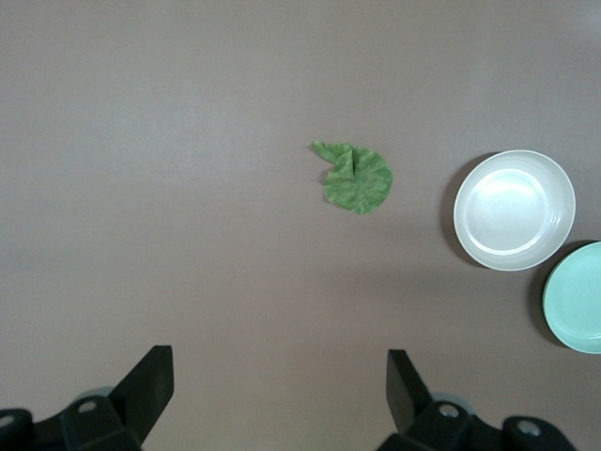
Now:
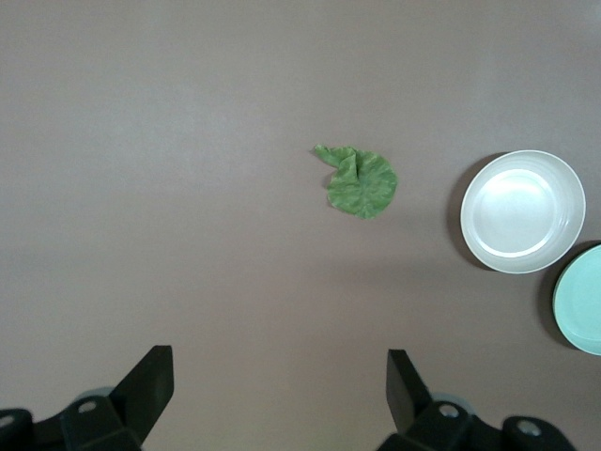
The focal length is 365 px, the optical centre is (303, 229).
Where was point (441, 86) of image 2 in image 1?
[437, 86]
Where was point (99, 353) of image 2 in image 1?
[96, 342]
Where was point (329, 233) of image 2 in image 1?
[324, 227]
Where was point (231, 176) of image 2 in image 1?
[230, 169]
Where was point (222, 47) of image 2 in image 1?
[224, 44]
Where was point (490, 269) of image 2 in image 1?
[482, 266]
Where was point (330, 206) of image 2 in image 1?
[326, 201]
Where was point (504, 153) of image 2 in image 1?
[497, 153]
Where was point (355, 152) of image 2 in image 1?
[352, 149]
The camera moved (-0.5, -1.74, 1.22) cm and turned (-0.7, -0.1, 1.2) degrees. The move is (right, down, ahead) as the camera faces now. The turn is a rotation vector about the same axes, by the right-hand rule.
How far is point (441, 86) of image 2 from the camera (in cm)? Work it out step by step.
In image 1: (437, 86)
Lens distortion: small
Without the rotation = (437, 86) rotated by (0.7, 0.1, -1.2) degrees = (435, 78)
Parallax in y = 78 - 86 = -8 px, too small to triangulate
Estimated depth ≈ 56.9 cm
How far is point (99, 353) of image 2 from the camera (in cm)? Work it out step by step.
In image 1: (96, 342)
Lens distortion: small
Without the rotation = (96, 342) rotated by (0.7, 0.1, -1.2) degrees = (100, 341)
Parallax in y = 341 - 353 = -12 px
Pixels from centre = 341 - 229 = 112 px
Depth = (focal length × move down - pixels from centre × move ahead) / parallax = (365 × (-1.74) - 112 × 1.22) / (-12) = (-635.1 - 136.64) / (-12) = -771.74 / (-12) = 64.3 cm
